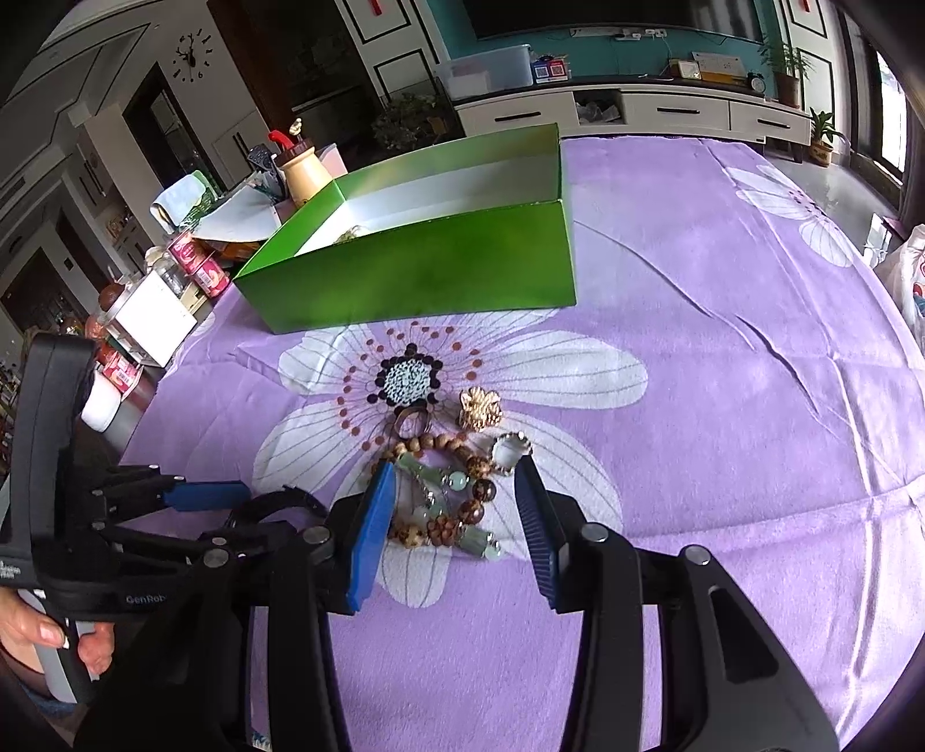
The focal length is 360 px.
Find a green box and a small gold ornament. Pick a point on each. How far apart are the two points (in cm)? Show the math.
Green box: at (470, 222), depth ~ 18.2 cm
Small gold ornament: at (480, 413), depth ~ 17.8 cm
Difference in the image plane ~ 10.3 cm
Depth difference = 18.2 - 17.8 = 0.4 cm
Distance = sqrt(difference in the image plane**2 + depth difference**2) = sqrt(10.3**2 + 0.4**2) = 10.3 cm
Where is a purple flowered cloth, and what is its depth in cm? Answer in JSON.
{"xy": [727, 393], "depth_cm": 14.4}
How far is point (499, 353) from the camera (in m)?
0.210
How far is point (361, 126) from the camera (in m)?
2.943
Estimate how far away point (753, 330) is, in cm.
15.7
